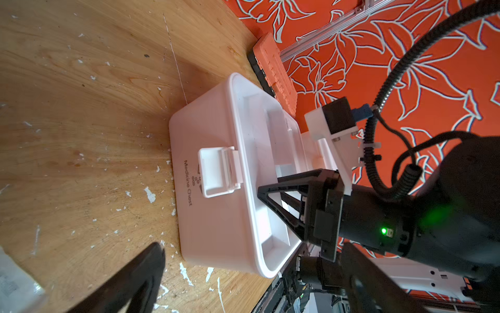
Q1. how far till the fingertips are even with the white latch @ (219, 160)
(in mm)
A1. Approx. 96 mm

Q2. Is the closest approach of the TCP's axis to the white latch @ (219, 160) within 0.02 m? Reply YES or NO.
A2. NO

